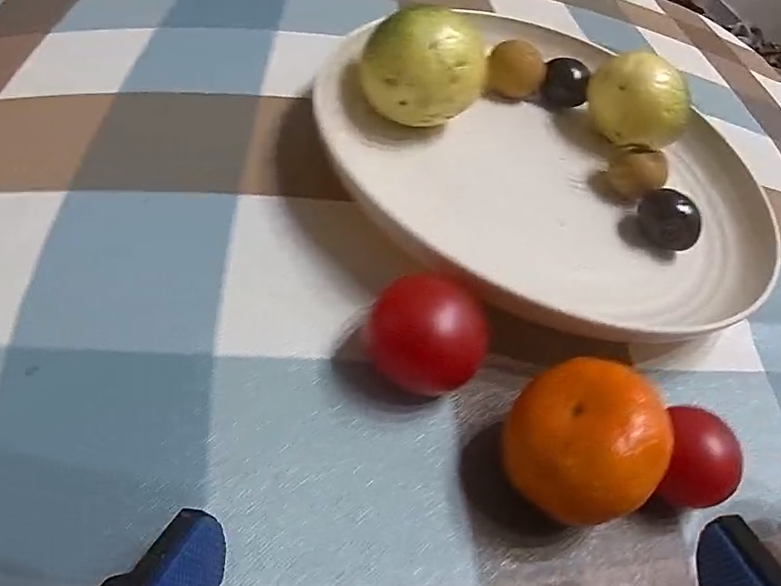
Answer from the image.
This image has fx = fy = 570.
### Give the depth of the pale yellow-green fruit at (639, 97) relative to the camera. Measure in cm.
Its depth is about 22.0 centimetres.

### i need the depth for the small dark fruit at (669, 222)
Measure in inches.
Depth: 8.0 inches.

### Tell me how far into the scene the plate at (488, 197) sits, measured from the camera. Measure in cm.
20.8 centimetres, roughly.

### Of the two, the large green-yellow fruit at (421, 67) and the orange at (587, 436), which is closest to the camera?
The orange is closer to the camera.

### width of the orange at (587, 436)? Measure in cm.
I'd put it at 3.9 centimetres.

